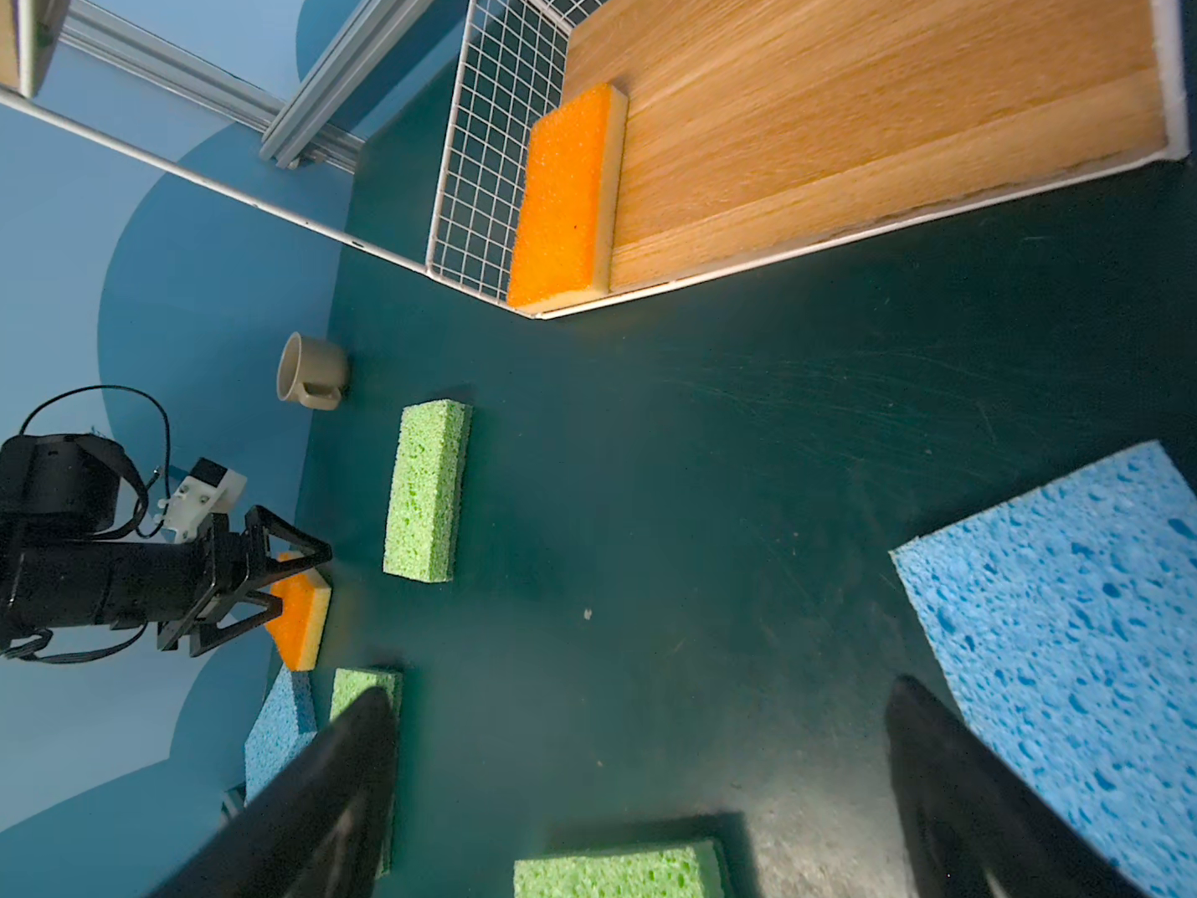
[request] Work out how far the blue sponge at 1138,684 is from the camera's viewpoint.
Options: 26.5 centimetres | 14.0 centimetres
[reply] 14.0 centimetres
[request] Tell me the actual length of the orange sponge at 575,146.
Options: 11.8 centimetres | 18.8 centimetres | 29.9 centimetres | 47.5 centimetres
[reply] 11.8 centimetres
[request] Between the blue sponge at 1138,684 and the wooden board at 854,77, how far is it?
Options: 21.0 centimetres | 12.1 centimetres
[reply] 21.0 centimetres
